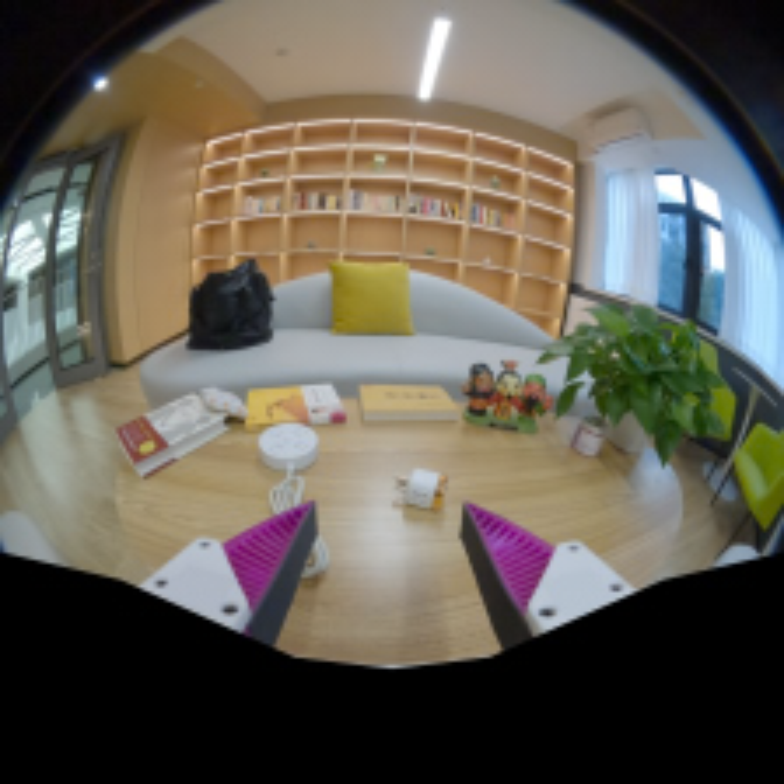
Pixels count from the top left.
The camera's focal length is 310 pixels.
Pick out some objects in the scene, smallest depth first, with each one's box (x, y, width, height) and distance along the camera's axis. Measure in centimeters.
white cable: [270, 462, 59, 116]; 38.4 cm
red and white book: [116, 392, 112, 84]; 39.6 cm
white power adapter: [259, 424, 70, 154]; 45.3 cm
white round power strip: [259, 424, 59, 45]; 46.9 cm
colorful cartoon figurine: [518, 374, 35, 56]; 60.2 cm
yellow book: [245, 385, 101, 45]; 61.2 cm
colorful cartoon figurine: [462, 364, 32, 52]; 61.5 cm
colorful cartoon figurine: [490, 360, 32, 67]; 62.8 cm
yellow book: [360, 385, 102, 35]; 64.7 cm
black bag: [186, 259, 87, 91]; 101.0 cm
yellow pillow: [329, 262, 84, 74]; 139.9 cm
gray sofa: [140, 273, 427, 133]; 154.5 cm
wooden bookshelf: [192, 119, 382, 217]; 255.9 cm

